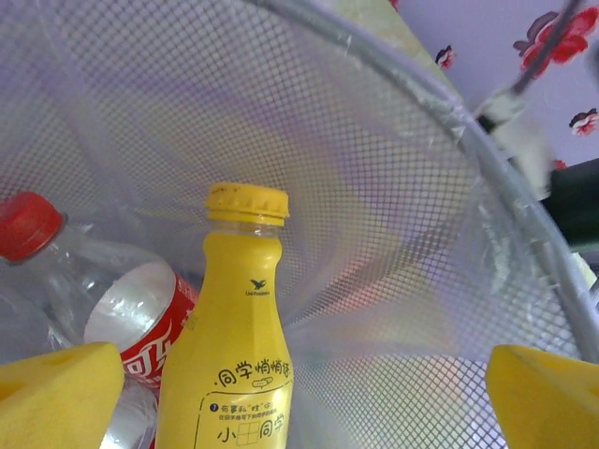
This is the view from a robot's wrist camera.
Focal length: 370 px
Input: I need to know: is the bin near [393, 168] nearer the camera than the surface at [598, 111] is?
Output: yes
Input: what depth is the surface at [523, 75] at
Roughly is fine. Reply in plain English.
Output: The surface at [523, 75] is at a depth of 63 centimeters.
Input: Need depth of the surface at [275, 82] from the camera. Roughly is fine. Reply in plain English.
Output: The image puts the surface at [275, 82] at a depth of 15 centimeters.
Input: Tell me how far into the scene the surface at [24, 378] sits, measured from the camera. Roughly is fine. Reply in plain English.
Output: The scene depth at the surface at [24, 378] is 7 centimeters.
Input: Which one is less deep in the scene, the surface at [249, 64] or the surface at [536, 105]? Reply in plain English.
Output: Looking at the surface at [249, 64] and the surface at [536, 105], what sits nearer the lens is the surface at [249, 64].
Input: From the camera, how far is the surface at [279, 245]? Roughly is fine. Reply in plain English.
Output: The camera is separated from the surface at [279, 245] by 18 centimeters.
